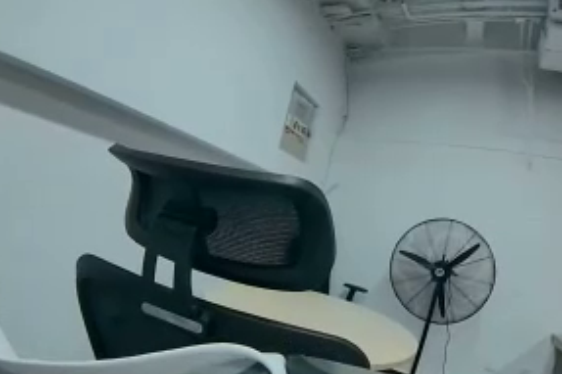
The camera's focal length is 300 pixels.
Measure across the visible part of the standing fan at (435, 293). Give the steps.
Actual size ≈ 74.1 cm
Edge pixels: (392, 250), (462, 320)
Size in the image = √((462 - 392)² + (320 - 250)²) = 99 px
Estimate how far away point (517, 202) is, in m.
2.076
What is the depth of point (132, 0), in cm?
109.0
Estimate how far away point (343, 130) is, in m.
2.922
